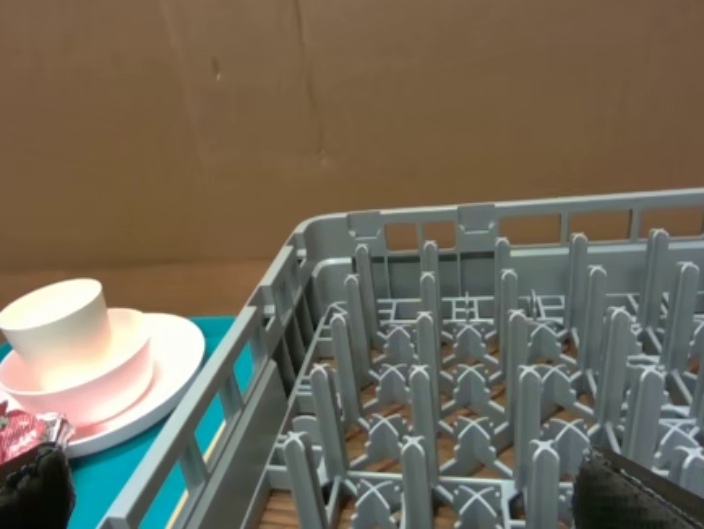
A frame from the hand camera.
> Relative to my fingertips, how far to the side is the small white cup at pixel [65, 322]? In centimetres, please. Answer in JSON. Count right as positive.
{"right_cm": -18.5}
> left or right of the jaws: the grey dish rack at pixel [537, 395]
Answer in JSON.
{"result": "right"}
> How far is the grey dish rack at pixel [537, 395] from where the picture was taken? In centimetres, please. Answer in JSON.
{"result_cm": 25.3}
